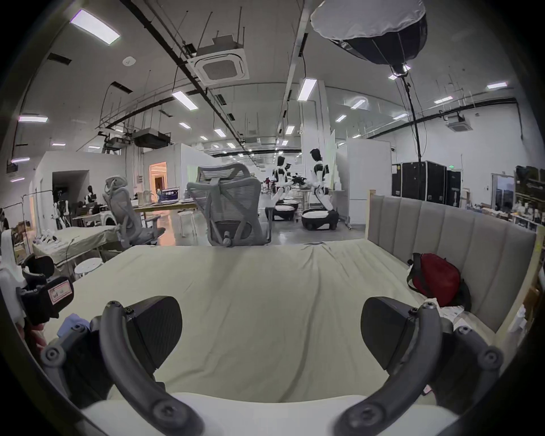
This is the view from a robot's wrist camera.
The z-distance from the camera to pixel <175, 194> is 2.0m.
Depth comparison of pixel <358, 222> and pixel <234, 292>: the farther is pixel <358, 222>.
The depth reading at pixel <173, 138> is 6.0m.
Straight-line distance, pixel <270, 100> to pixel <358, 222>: 6.0m.
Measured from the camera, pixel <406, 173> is 3.1m away.
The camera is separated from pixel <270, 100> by 5.7m.
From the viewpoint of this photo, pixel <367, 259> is 0.8m away.
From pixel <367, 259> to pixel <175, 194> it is 2.3m.
